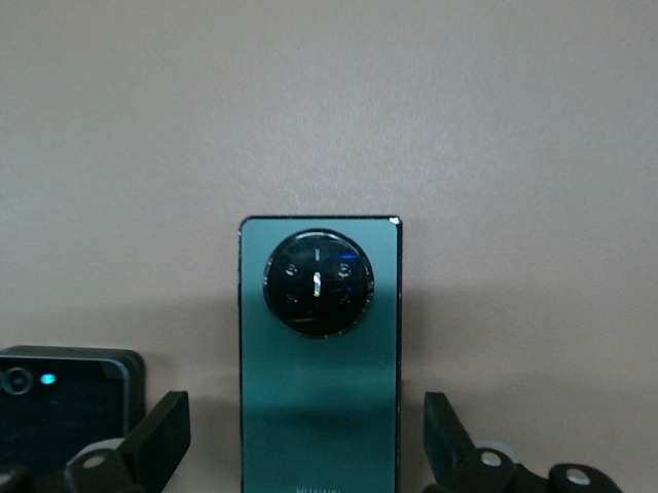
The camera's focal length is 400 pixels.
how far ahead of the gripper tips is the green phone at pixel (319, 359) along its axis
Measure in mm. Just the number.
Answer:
5
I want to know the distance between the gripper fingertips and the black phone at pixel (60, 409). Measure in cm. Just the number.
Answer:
11.1
